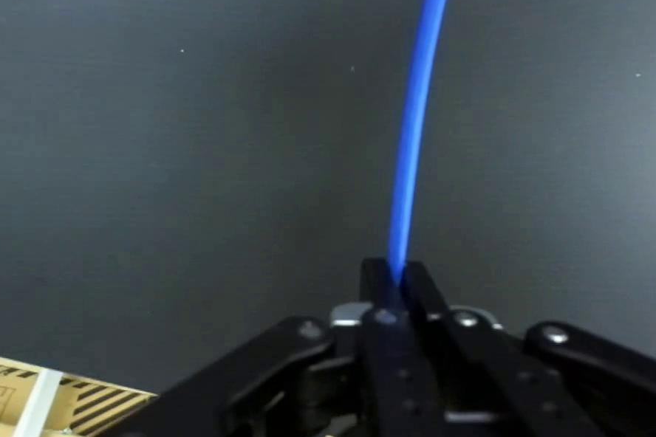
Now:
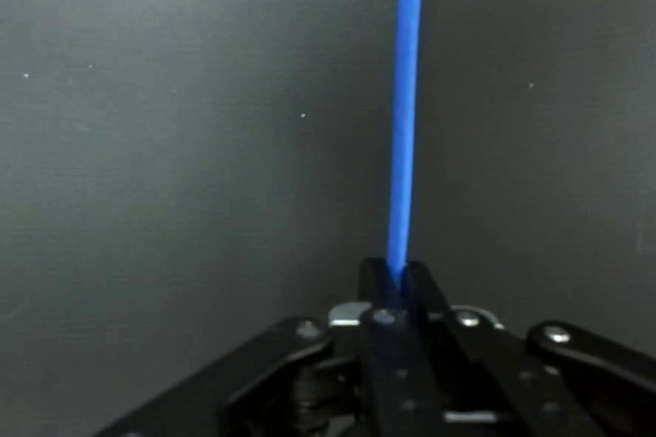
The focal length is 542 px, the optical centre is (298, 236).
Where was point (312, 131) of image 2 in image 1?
[187, 64]
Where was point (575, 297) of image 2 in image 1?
[363, 228]
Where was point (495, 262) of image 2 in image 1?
[310, 192]
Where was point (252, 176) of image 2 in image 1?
[134, 88]
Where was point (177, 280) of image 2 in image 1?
[61, 159]
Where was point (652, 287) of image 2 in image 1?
[416, 231]
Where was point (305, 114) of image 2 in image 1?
[183, 49]
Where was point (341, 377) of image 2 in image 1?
on the gripper
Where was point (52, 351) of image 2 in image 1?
out of view
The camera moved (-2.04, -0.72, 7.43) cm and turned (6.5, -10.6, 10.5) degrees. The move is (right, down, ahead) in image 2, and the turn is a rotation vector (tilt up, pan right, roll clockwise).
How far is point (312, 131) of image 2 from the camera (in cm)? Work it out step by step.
Match in image 1: (187, 64)
Lens distortion: small
Without the rotation = (187, 64) rotated by (-6.5, 10.6, -10.5) degrees = (268, 146)
Parallax in x = 268 − 312 = -44 px
Pixels from centre = 268 − 298 = -30 px
Depth = (focal length × move right − pixels from centre × move ahead) / parallax = (542 × (-2.04) − (-30) × 7.43) / (-44) = (-1105.68 − (-222.9)) / (-44) = -882.78 / (-44) = 20.1 cm
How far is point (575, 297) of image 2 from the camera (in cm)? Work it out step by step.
Match in image 1: (363, 228)
Lens distortion: small
Without the rotation = (363, 228) rotated by (-6.5, 10.6, -10.5) degrees = (471, 269)
Parallax in x = 471 − 575 = -104 px
Pixels from centre = 471 − 298 = 173 px
Depth = (focal length × move right − pixels from centre × move ahead) / parallax = (542 × (-2.04) − 173 × 7.43) / (-104) = (-1105.68 − 1285.39) / (-104) = -2391.07 / (-104) = 23.0 cm
